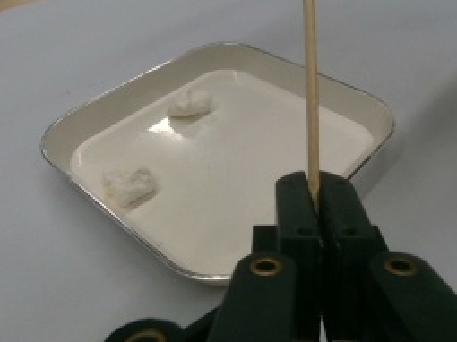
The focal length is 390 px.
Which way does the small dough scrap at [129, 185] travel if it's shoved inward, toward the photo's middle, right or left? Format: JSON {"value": "right"}
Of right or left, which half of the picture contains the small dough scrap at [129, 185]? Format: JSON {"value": "left"}
